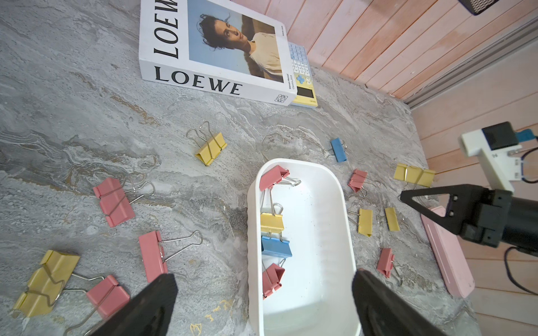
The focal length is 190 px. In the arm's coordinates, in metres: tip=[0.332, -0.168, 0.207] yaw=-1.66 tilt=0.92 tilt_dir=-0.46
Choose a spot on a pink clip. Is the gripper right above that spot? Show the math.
Pink clip: at (107, 295)
Spot straight below the gripper: (204, 260)
Offset right in the image ≈ -0.099 m
Offset up in the image ≈ -0.029 m
Image right, in the arm's axes = (cos(yaw), sin(yaw)) = (cos(-1.66), sin(-1.66)) = (-0.089, -0.996)
Image up, in the arm's axes = (-sin(yaw), cos(yaw)) = (0.996, -0.089)
Move = offset right × image right + offset up × image up = -0.099 × (-0.089, -0.996) + (-0.029) × (0.996, -0.089) = (-0.020, 0.101) m
Goal = tip + move = (0.332, -0.168) + (-0.020, 0.101) = (0.312, -0.067) m
Distance to move = √((-0.020)² + 0.101²) = 0.103 m
Lined up (within 0.02 m)? 0.103 ≥ 0.02, so no
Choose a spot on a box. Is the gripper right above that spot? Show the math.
Box: at (197, 53)
Spot straight below the gripper: (204, 260)
Offset right in the image ≈ -0.049 m
Offset up in the image ≈ 0.286 m
Image right, in the arm's axes = (cos(yaw), sin(yaw)) = (cos(-1.66), sin(-1.66)) = (-0.089, -0.996)
Image up, in the arm's axes = (-sin(yaw), cos(yaw)) = (0.996, -0.089)
Move = offset right × image right + offset up × image up = -0.049 × (-0.089, -0.996) + 0.286 × (0.996, -0.089) = (0.289, 0.023) m
Goal = tip + move = (0.332, -0.168) + (0.289, 0.023) = (0.621, -0.145) m
Distance to move = √(0.289² + 0.023²) = 0.290 m
Lined up (within 0.02 m)? 0.290 ≥ 0.02, so no
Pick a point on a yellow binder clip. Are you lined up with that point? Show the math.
Yellow binder clip: at (271, 222)
Spot straight below the gripper: (204, 260)
Offset right in the image ≈ 0.093 m
Offset up in the image ≈ 0.049 m
Image right, in the arm's axes = (cos(yaw), sin(yaw)) = (cos(-1.66), sin(-1.66)) = (-0.089, -0.996)
Image up, in the arm's axes = (-sin(yaw), cos(yaw)) = (0.996, -0.089)
Move = offset right × image right + offset up × image up = 0.093 × (-0.089, -0.996) + 0.049 × (0.996, -0.089) = (0.041, -0.097) m
Goal = tip + move = (0.332, -0.168) + (0.041, -0.097) = (0.373, -0.265) m
Distance to move = √(0.041² + (-0.097)²) = 0.105 m
Lined up (within 0.02 m)? 0.105 ≥ 0.02, so no
